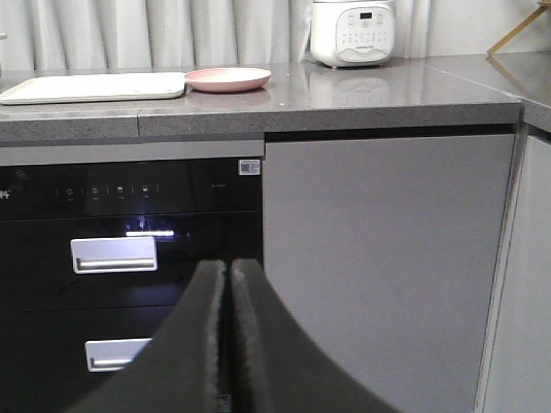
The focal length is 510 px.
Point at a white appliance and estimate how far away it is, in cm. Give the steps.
Pixel: (354, 1)
Edge pixels: (313, 3), (394, 3)
Size in pixels = 394 - 313 = 81 px
Real size ~ 20.4 cm
Depth = focal length * real size / size in pixels = 510 * 20.4 / 81 = 128.4 cm
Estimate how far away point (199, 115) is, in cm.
91.3
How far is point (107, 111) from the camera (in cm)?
95.3
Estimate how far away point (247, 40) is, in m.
1.518
